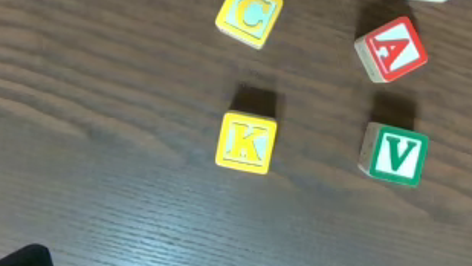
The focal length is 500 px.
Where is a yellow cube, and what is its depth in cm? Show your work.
Pixel: (251, 6)
Opposite edges: (225, 1), (272, 25)
Size in pixels = √((272 − 225)² + (25 − 1)²) = 53 px
Real size ≈ 2.9 cm
Distance from the camera = focal length × real size ÷ size in pixels = 500 × 2.9 ÷ 53 = 27.4 cm
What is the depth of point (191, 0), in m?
0.303
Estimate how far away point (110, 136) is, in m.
0.302
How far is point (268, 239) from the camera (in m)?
0.310
